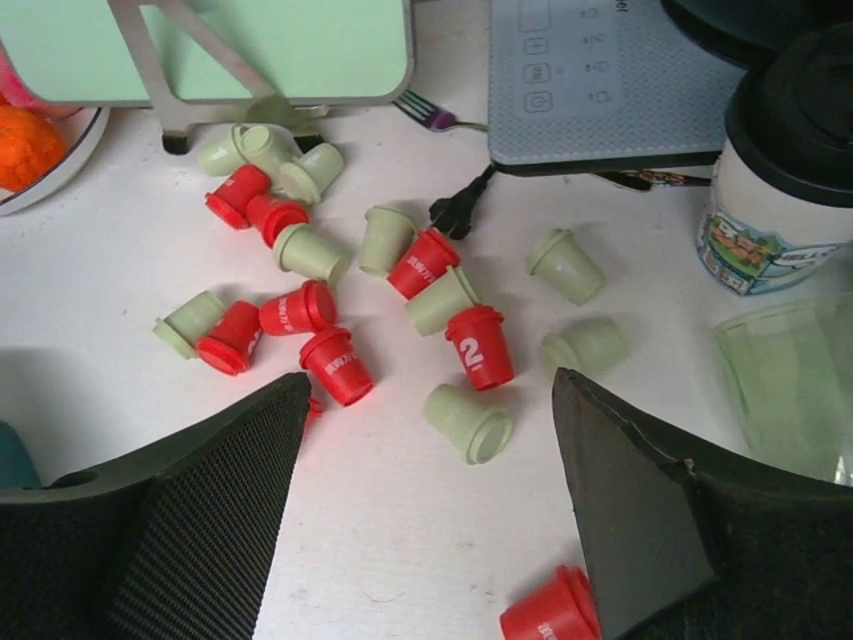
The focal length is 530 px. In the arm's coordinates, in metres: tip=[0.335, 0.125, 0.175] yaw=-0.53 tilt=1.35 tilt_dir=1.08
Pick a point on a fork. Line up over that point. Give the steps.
Fork: pixel (424, 112)
Going straight down, the gripper lands at: (480, 485)
Error right in the picture: about -0.028 m
Error up in the picture: about 0.278 m
Picture right, in the arm's axes = (cos(yaw), sin(yaw)) = (cos(-0.53), sin(-0.53)) = (0.863, -0.506)
Picture up, in the arm's axes = (-sin(yaw), cos(yaw)) = (0.506, 0.863)
Move = error right * picture right + error up * picture up = -0.028 * (0.863, -0.506) + 0.278 * (0.506, 0.863) = (0.117, 0.254) m
Target = tip + move = (0.335, 0.125) + (0.117, 0.254) = (0.452, 0.379) m
Length of the move = sqrt(0.117^2 + 0.254^2) = 0.280 m
Lined up to begin with (within 0.02 m)? 0.280 >= 0.02, so no
